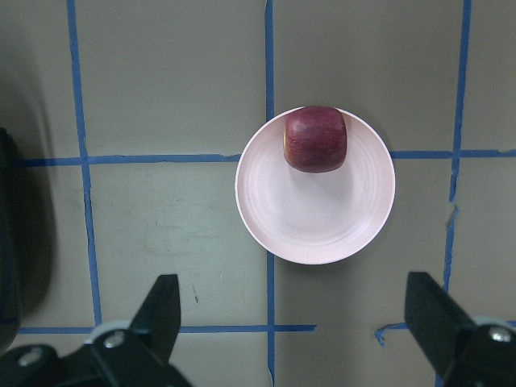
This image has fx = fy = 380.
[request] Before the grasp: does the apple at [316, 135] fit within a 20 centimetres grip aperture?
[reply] yes
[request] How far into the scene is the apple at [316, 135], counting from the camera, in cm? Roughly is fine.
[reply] 40
